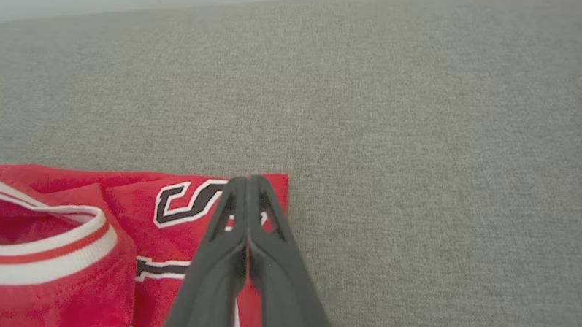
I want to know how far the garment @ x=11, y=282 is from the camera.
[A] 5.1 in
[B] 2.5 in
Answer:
[A] 5.1 in
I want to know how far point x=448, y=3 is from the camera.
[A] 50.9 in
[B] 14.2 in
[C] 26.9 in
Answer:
[B] 14.2 in
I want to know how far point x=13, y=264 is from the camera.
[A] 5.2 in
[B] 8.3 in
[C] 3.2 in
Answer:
[A] 5.2 in
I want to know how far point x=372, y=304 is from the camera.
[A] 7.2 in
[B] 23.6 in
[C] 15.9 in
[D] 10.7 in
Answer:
[A] 7.2 in
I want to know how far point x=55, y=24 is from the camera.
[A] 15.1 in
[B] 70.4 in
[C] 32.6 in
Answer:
[A] 15.1 in
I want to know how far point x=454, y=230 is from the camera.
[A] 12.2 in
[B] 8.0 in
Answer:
[B] 8.0 in
